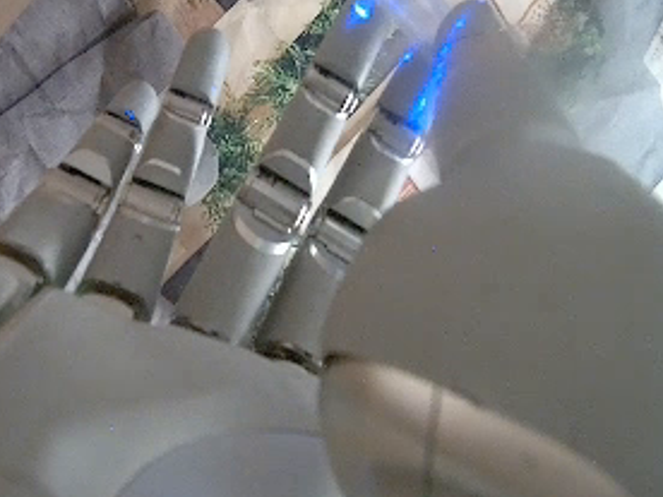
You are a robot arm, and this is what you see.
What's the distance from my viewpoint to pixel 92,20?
52.3 centimeters
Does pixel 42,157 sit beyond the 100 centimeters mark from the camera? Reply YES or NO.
NO
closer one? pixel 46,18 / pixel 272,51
pixel 46,18
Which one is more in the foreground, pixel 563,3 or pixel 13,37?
pixel 13,37
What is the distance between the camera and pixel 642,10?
82.3 centimeters
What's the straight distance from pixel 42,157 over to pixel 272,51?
28.1 centimeters
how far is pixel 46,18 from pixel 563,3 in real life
66.4 centimeters
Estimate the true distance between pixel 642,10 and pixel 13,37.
84.2 centimeters
